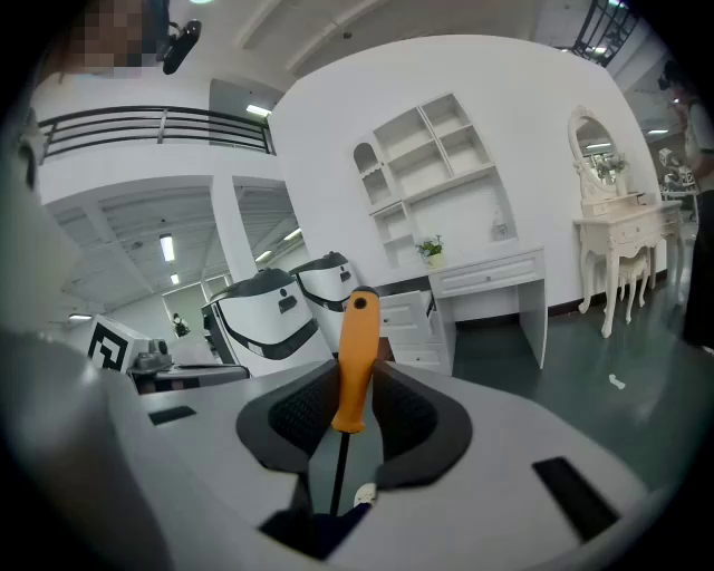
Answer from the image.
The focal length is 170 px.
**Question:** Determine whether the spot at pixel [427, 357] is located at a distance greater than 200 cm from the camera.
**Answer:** no

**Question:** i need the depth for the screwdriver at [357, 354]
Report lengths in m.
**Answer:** 0.103

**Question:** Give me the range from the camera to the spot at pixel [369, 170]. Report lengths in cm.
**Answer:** 120.2

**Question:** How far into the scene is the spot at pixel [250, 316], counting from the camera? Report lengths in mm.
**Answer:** 821

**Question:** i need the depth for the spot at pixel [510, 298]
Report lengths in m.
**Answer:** 1.157

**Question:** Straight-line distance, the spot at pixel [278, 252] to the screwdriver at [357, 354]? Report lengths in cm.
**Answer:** 595.6

